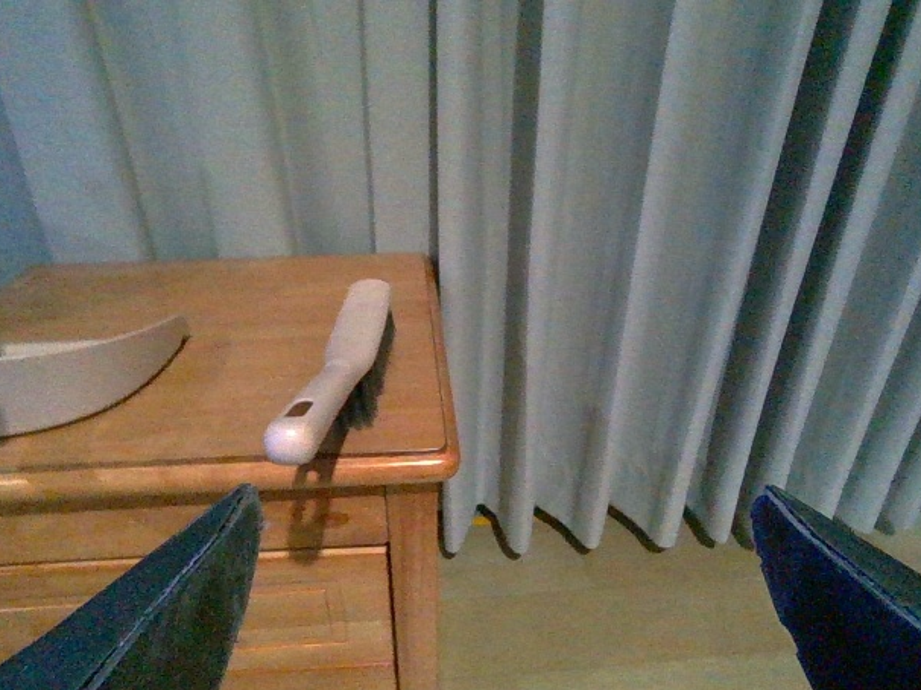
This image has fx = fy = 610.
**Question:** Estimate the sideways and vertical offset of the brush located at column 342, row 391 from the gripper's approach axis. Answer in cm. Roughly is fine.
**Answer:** left: 7 / down: 12

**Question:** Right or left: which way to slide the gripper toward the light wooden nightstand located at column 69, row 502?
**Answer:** left

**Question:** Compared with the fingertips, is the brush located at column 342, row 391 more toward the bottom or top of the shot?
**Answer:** top

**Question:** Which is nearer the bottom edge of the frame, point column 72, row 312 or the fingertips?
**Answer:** the fingertips

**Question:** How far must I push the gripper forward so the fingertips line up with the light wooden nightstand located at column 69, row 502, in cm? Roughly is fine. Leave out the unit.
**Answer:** 25

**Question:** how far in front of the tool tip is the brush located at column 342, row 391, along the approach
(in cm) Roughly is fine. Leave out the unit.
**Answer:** 23

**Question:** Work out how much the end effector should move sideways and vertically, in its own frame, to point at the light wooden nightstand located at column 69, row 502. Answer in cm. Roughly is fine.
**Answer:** left: 28 / down: 23

